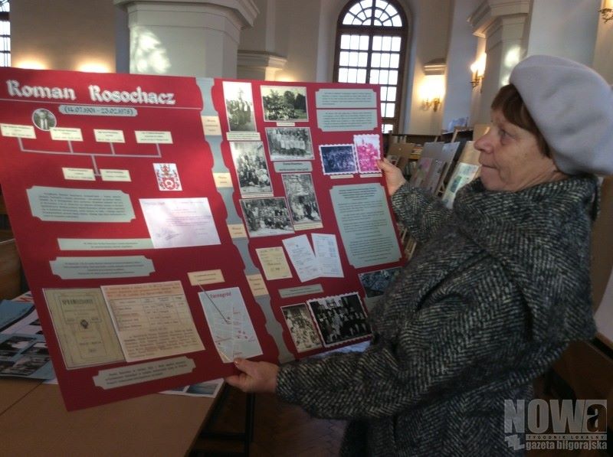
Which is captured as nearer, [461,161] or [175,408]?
[175,408]

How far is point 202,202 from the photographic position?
1.15 meters

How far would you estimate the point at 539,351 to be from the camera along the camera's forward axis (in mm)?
950

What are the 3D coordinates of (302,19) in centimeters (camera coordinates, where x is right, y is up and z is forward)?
(-10, 491, 1170)

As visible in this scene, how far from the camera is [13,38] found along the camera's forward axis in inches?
355

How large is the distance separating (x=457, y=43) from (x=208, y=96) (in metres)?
11.2

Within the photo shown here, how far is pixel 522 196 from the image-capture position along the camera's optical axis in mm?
934

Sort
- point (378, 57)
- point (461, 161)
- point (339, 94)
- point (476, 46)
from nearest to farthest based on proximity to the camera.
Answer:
1. point (339, 94)
2. point (461, 161)
3. point (476, 46)
4. point (378, 57)

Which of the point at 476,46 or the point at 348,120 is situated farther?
the point at 476,46

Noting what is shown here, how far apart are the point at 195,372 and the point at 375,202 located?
27.6 inches

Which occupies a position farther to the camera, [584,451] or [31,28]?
[31,28]

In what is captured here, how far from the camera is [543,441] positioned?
62.6 inches

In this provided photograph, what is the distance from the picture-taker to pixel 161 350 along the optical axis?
106cm

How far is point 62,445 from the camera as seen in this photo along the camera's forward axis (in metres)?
1.03

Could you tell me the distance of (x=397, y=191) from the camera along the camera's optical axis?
1494 millimetres

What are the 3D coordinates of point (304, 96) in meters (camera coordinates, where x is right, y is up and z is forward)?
(-0.01, 0.36, 1.35)

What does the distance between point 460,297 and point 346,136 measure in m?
0.66

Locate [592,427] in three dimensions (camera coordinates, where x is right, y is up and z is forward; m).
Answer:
(0.96, -0.67, 1.67)

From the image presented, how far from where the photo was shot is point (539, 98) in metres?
0.90

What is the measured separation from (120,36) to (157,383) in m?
9.52

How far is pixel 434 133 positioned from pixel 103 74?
12.0 m

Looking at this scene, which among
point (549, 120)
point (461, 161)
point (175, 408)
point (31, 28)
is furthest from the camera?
point (31, 28)

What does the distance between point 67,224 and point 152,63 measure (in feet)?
11.4
